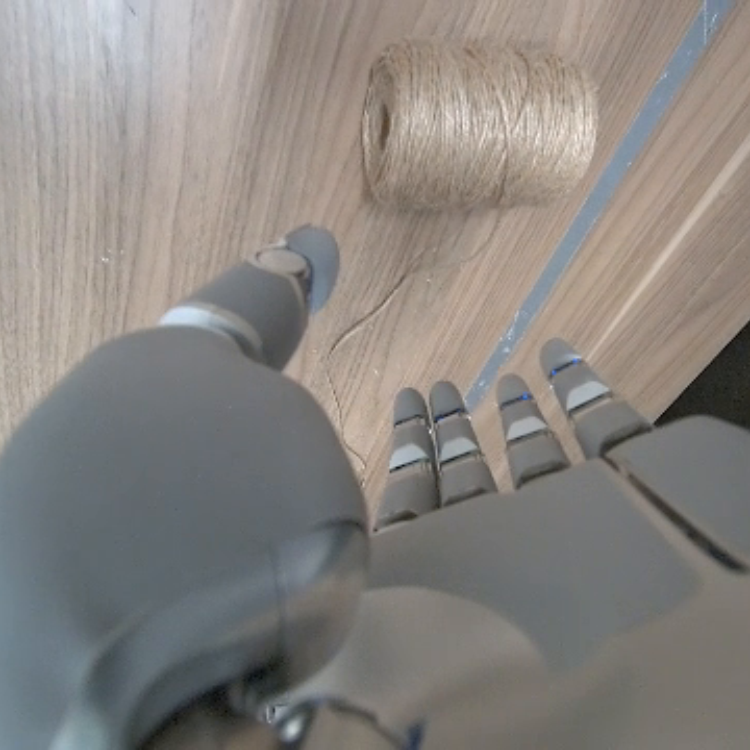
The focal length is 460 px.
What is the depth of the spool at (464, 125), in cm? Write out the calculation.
Actual size ≈ 11.7 cm
Endpoints: (363, 125), (594, 125)
Size in pixels = 594 - 363 = 231 px
Distance from the camera = focal length * actual size / size in pixels = 460 * 11.7 / 231 = 23.3 cm
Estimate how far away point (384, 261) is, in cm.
31.4
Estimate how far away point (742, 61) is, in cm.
29.7
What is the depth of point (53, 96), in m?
0.213
